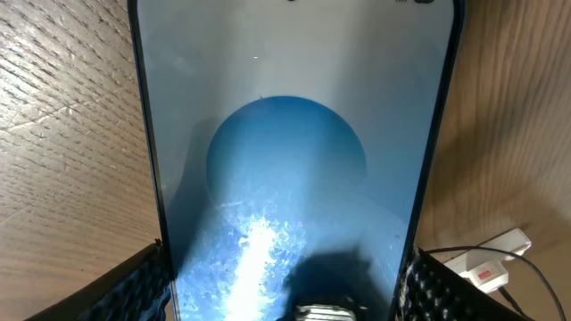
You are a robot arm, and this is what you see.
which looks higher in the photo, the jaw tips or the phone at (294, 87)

The phone at (294, 87).

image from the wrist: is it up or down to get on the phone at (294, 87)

Up.

